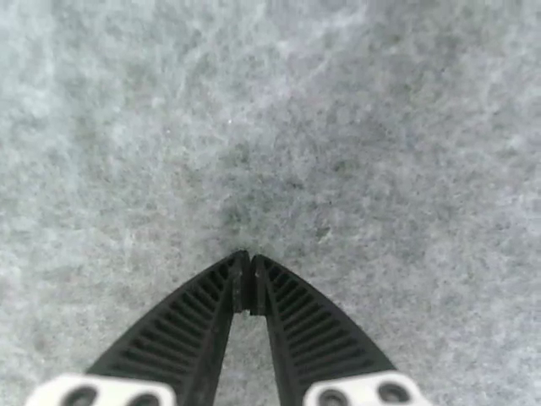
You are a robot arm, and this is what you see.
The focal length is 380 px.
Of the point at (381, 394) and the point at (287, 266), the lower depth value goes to the point at (381, 394).
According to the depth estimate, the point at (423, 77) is 12.1 centimeters from the camera.
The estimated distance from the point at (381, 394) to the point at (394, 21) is 10.2 centimeters.
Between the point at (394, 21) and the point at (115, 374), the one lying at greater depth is the point at (394, 21).
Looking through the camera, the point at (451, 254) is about 13.3 centimeters away.
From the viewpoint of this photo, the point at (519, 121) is 12.7 centimeters away.
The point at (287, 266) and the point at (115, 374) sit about 6.5 centimeters from each other.
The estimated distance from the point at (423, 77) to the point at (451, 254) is 6.0 centimeters.
